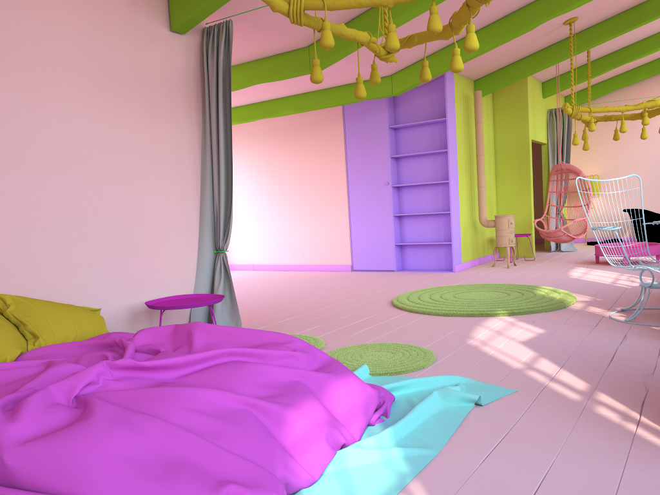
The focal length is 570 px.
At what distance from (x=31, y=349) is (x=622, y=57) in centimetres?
1049

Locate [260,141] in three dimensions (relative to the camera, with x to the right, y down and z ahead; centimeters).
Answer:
(-129, -209, 1063)

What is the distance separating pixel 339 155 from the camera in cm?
970

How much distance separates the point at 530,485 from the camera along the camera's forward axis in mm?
2129

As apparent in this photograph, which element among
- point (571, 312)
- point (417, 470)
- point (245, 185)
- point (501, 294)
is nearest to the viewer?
point (417, 470)

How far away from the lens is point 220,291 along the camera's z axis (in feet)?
16.6

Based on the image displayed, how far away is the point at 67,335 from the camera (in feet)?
11.3

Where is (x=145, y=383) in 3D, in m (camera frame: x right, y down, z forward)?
(-0.78, 0.55, 2.42)

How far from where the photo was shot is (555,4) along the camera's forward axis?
688 centimetres

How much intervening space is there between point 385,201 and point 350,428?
6942mm

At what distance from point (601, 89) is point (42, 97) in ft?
37.8

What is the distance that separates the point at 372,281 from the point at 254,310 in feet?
7.73

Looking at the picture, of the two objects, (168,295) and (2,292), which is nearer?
(2,292)

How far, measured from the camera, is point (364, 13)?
605 centimetres

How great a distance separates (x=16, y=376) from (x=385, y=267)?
7163mm

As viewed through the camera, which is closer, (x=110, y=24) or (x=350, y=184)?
(x=110, y=24)

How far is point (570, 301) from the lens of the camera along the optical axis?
5.60m

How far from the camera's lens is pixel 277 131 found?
34.1 feet

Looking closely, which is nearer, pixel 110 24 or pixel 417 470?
pixel 417 470

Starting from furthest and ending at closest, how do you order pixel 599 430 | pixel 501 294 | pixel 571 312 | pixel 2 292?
pixel 501 294 > pixel 571 312 > pixel 2 292 > pixel 599 430

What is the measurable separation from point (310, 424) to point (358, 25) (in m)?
4.93

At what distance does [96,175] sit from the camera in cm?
425

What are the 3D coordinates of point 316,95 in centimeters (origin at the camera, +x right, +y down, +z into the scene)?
(-21, -246, 889)
